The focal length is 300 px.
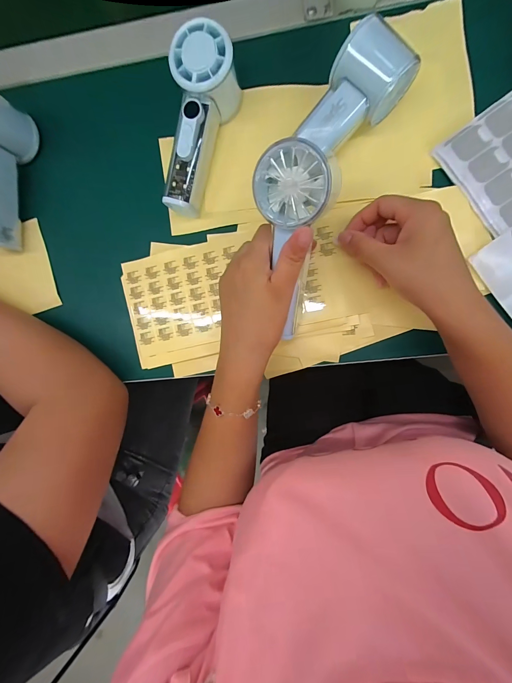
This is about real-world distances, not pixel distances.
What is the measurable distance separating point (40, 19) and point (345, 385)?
0.78 m

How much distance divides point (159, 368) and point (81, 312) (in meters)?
0.11

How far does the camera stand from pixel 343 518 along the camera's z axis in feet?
0.69

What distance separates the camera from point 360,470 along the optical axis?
0.771 feet

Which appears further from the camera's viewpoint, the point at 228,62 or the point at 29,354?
the point at 29,354

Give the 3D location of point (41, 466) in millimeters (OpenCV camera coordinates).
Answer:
(-164, 96, 227)

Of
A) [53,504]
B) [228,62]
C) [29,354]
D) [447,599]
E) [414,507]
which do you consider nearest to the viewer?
[447,599]

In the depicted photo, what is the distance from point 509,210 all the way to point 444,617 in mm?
330

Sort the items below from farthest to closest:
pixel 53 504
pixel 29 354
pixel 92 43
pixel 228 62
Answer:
pixel 92 43, pixel 29 354, pixel 228 62, pixel 53 504

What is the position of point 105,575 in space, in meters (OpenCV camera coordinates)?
(-0.219, 0.340, 0.430)

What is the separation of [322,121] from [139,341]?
28.3 centimetres

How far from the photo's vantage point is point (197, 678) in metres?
0.17

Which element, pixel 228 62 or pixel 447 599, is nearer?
pixel 447 599

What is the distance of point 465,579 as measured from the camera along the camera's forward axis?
16.1 cm

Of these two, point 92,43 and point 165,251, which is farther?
point 92,43

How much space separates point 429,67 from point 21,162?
43.8 cm

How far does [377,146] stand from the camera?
304mm

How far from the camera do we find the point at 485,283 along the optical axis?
0.29 meters

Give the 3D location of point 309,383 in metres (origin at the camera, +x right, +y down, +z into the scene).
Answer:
(0.095, 0.075, 0.532)

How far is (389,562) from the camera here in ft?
0.60

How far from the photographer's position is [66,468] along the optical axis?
238mm

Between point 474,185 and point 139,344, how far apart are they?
374 millimetres

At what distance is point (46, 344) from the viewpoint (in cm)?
30.3
